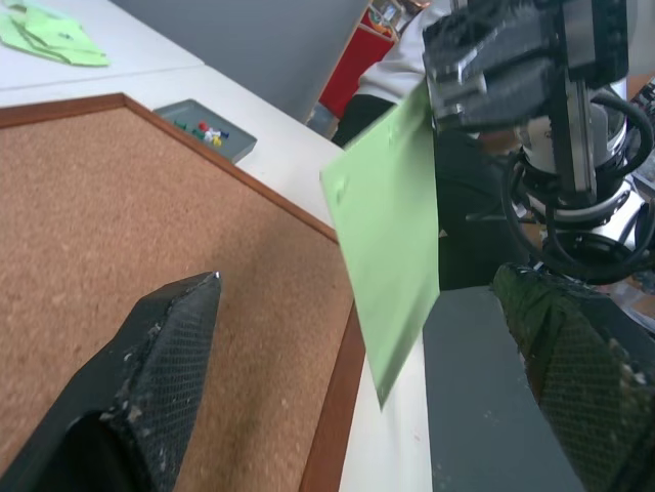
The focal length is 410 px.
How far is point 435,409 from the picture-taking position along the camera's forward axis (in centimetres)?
28.6

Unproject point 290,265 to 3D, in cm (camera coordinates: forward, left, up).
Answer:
(30.7, 2.8, -1.1)

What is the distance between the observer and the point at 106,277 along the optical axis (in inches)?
8.24

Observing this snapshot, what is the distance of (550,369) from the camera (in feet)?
0.26

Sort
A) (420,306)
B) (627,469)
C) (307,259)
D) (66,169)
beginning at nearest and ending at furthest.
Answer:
(627,469) < (420,306) < (66,169) < (307,259)

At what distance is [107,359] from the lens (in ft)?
0.21

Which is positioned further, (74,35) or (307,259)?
(74,35)

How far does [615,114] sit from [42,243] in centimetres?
31.5

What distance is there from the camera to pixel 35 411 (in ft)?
0.48

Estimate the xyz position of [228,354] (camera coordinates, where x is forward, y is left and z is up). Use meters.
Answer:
(0.213, 0.052, -0.055)

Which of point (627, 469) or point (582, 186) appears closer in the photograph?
point (627, 469)

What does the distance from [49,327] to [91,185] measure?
0.383ft

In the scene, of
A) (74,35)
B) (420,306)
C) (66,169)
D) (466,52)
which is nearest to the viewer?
(466,52)

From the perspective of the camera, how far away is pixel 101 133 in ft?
1.01

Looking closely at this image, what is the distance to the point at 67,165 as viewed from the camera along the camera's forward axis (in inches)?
10.21

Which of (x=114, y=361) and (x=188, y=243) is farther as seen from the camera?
(x=188, y=243)

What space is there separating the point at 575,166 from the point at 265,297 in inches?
7.31

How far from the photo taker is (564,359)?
0.07 meters

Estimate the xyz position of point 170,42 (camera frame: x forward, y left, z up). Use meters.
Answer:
(0.633, 0.248, 0.332)

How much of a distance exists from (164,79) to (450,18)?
0.47 m

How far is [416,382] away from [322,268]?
0.370 ft

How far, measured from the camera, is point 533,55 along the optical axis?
0.12 m

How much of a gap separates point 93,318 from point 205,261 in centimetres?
8.1
